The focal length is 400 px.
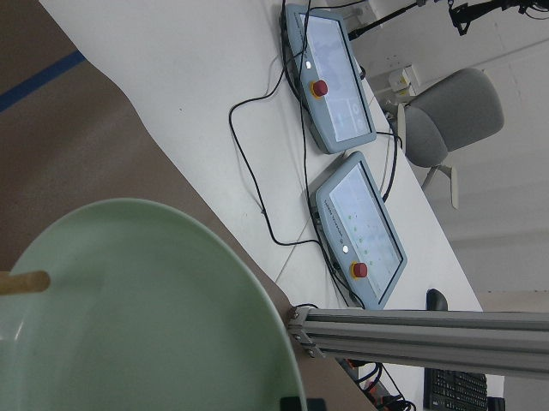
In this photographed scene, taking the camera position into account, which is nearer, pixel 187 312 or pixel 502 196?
pixel 187 312

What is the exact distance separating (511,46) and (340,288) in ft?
5.906

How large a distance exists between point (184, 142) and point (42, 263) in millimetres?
365

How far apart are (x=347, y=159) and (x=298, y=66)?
0.696 ft

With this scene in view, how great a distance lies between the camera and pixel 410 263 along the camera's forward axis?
1.018 m

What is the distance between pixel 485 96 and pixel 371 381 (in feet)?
3.999

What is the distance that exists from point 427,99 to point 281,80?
39.71 inches

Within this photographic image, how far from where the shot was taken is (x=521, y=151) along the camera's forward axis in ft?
7.040

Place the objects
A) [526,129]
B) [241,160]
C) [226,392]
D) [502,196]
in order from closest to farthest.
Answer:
[226,392] < [241,160] < [526,129] < [502,196]

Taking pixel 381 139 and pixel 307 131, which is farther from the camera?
pixel 381 139

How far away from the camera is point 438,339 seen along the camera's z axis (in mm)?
360

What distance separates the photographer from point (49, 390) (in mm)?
211

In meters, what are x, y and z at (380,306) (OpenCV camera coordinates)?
(0.213, 0.201, 0.807)

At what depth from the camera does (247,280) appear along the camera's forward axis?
0.609 ft

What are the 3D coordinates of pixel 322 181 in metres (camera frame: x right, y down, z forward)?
(0.093, -0.053, 0.786)

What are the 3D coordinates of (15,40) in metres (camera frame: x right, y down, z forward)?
(-0.206, -0.133, 0.314)

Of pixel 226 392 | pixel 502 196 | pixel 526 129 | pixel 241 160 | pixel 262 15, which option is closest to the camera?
pixel 226 392

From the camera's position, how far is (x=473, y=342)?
0.339 metres

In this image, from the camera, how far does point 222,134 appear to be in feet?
1.999

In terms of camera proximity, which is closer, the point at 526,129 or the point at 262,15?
the point at 262,15

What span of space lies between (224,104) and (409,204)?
2.124ft

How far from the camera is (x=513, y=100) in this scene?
6.734ft

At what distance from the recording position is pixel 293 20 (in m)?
0.744
